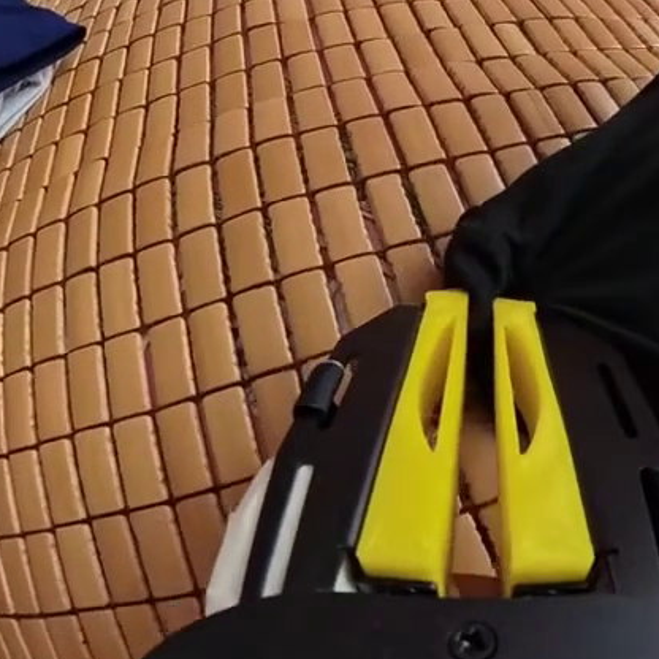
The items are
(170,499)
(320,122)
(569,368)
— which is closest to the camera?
(569,368)

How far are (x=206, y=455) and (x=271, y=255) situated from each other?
8.7cm

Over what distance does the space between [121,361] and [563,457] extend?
18.8cm

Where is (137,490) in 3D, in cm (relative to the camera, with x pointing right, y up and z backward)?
(-8.5, -6.6, -18.2)

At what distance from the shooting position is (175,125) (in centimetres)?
24.3

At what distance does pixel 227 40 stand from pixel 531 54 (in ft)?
0.651

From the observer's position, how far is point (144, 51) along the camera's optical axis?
27.8 cm

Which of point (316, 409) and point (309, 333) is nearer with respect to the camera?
point (316, 409)

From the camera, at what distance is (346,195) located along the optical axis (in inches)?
7.92

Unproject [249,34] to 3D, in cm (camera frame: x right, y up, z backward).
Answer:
(-6.6, 18.7, -26.0)

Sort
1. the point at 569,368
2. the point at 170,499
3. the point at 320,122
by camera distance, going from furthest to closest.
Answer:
the point at 320,122
the point at 170,499
the point at 569,368

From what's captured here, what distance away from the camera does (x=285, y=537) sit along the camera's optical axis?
7.2 cm

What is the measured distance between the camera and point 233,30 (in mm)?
265

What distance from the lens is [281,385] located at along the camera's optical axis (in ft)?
0.592

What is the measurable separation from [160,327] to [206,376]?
1.33 inches

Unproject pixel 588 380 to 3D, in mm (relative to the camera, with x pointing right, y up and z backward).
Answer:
(52, -12, -81)

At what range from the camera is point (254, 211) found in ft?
0.679

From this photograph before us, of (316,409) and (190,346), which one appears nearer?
(316,409)

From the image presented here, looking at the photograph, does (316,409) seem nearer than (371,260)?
Yes

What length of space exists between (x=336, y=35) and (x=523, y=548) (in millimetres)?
286

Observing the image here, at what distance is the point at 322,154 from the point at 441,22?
13.1cm

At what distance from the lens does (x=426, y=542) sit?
0.065m

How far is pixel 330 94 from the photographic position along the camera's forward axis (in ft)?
0.751
